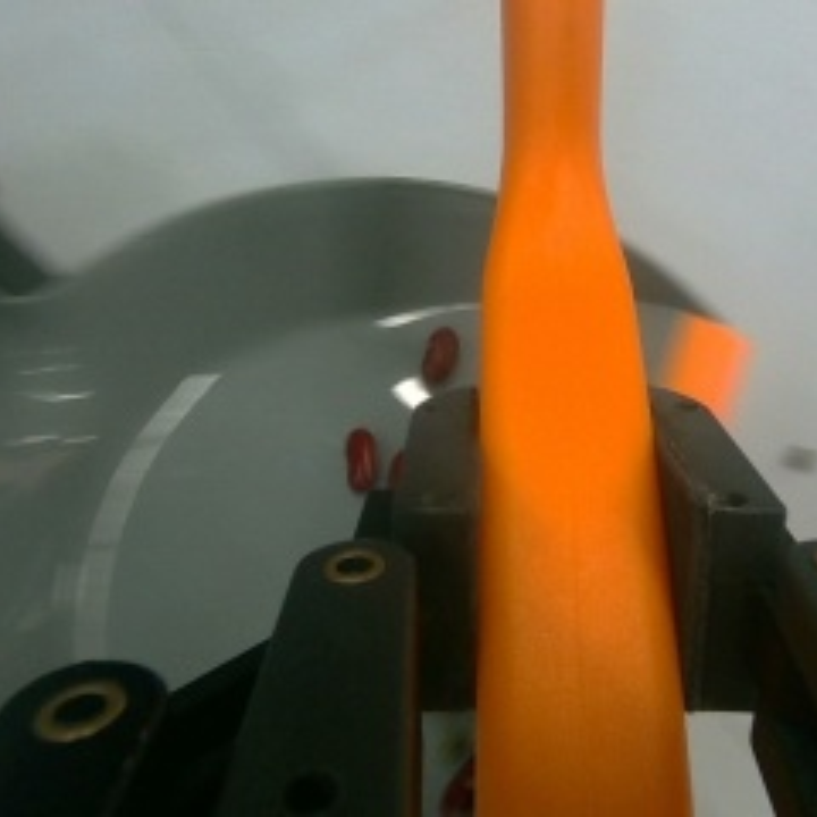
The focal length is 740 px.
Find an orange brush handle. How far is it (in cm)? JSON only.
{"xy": [577, 689], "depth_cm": 7.5}
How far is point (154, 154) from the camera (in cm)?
25.3
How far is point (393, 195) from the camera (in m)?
0.20
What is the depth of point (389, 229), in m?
0.20
